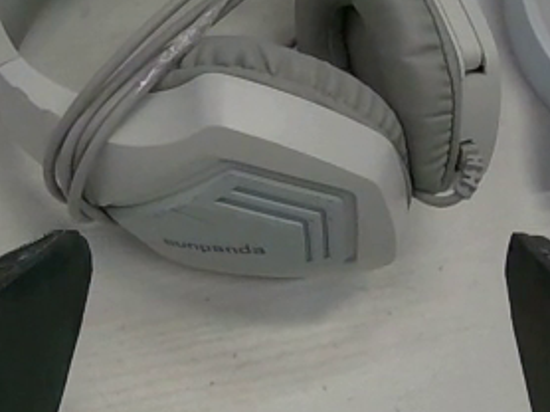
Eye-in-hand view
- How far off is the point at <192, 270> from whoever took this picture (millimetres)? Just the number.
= 319
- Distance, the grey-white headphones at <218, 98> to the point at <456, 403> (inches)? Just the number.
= 6.6
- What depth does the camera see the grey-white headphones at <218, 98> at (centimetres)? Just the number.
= 24.4
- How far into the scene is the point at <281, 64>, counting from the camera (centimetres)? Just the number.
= 25.5
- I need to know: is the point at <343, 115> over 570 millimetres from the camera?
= Nope
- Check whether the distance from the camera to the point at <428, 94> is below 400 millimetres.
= Yep
